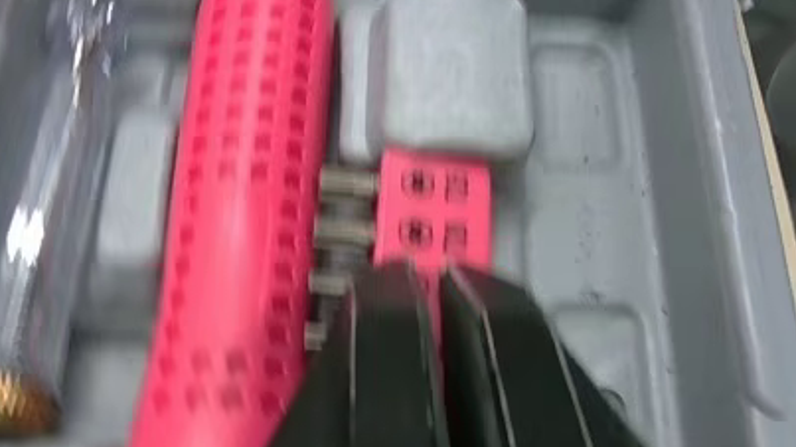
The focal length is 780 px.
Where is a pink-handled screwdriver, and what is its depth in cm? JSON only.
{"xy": [239, 196], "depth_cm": 10.8}
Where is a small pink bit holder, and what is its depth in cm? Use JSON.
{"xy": [425, 206], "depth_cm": 11.1}
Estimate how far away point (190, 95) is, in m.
0.12
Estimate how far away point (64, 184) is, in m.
0.12
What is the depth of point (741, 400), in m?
0.10
